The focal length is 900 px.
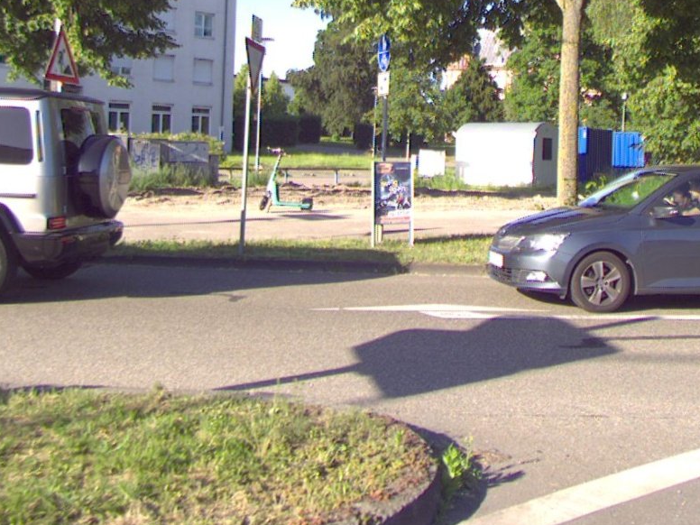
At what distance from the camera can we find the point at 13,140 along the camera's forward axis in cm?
809

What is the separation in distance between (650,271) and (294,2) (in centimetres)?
643

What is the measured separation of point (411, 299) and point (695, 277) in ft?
9.06

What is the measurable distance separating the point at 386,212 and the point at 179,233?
328 cm

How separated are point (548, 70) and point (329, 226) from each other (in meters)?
65.7

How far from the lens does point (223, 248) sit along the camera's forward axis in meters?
11.8

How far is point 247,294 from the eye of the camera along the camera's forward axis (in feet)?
29.2

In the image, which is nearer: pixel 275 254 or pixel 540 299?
pixel 540 299

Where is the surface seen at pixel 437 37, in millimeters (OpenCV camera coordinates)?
(1492, -3694, 15016)

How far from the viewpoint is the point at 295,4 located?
12.5 m

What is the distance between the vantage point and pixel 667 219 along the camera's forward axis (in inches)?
346

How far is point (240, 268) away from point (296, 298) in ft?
7.37

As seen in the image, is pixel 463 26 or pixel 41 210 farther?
pixel 463 26

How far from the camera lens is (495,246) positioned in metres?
9.51

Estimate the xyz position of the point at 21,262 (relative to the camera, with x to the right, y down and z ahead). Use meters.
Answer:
(-2.97, -0.01, 8.14)

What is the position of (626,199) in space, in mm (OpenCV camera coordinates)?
(2816, -616, 9123)

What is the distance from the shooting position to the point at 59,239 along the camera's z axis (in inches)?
318

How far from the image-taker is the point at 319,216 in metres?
16.8

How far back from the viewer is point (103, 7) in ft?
63.4

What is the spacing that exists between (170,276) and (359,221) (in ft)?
21.5

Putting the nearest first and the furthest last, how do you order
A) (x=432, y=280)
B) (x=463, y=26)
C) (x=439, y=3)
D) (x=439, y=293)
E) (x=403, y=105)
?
1. (x=439, y=293)
2. (x=432, y=280)
3. (x=439, y=3)
4. (x=463, y=26)
5. (x=403, y=105)

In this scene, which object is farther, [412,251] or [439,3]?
[439,3]

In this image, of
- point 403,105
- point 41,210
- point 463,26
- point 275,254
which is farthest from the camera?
point 403,105
